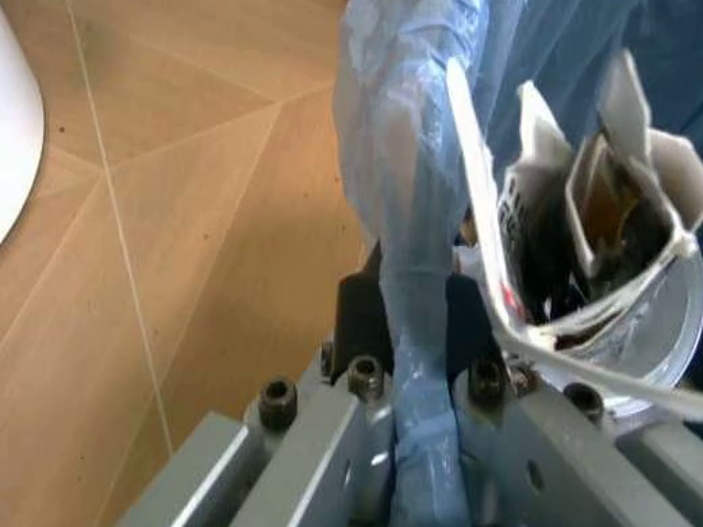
The estimated depth of the blue bag at column 407, row 343 from the camera is 9.7 cm.
The distance separating the blue bag at column 407, row 343 and point column 261, row 50 is roughly 52.9 cm.
Along the optical axis, point column 261, row 50 is offset behind point column 660, row 56 by 38.9 cm.
The estimated distance from point column 411, row 320 to point column 660, row 341 is 14.9 cm.
The range from the camera to point column 164, row 122 is 50.8 cm.
